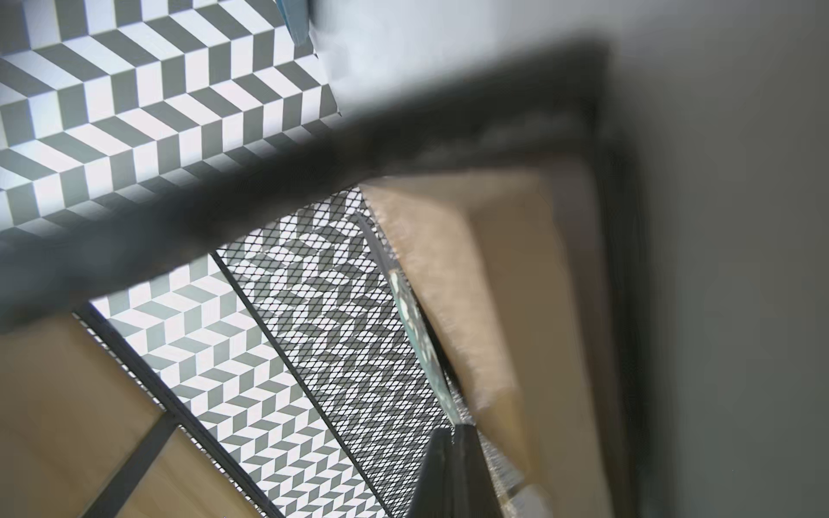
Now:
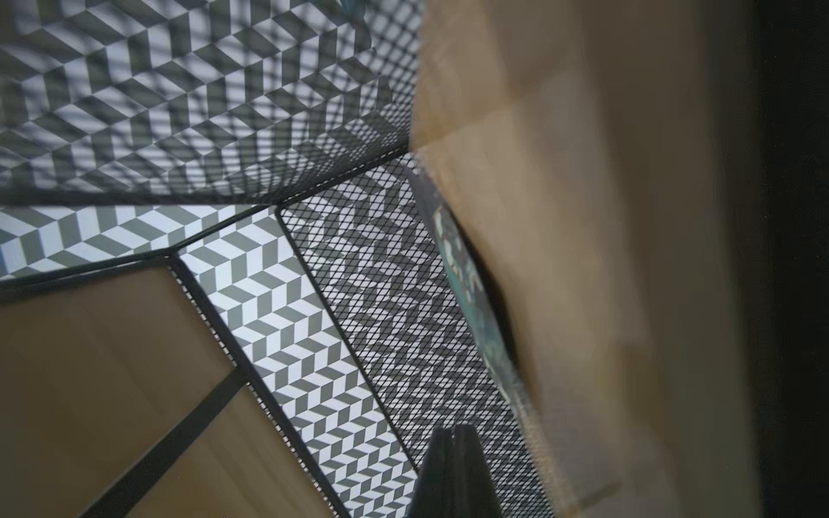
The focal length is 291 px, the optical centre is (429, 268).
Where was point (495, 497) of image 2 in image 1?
on the gripper
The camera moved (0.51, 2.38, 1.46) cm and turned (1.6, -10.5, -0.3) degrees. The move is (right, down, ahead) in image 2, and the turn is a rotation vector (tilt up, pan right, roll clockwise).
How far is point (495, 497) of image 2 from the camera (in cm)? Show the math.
Same point in image 1: it moves with the camera, so can't triangulate
Depth by eye ≈ 6.0 cm
